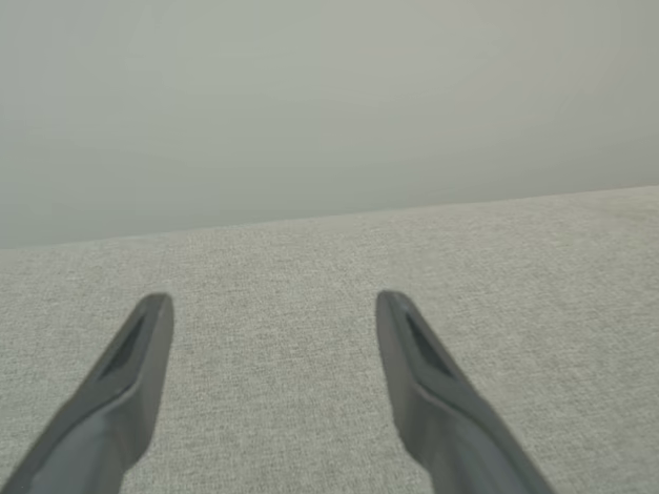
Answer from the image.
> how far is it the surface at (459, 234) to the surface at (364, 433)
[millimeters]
I'd say 192 millimeters.
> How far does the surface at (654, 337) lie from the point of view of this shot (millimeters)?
I'd say 264 millimeters.
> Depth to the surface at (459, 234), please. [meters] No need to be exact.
Somewhere near 0.36 meters.
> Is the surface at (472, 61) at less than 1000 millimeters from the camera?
Yes.
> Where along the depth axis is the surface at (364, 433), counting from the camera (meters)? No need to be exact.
I'd say 0.20 meters.
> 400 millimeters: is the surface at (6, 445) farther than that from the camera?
No.
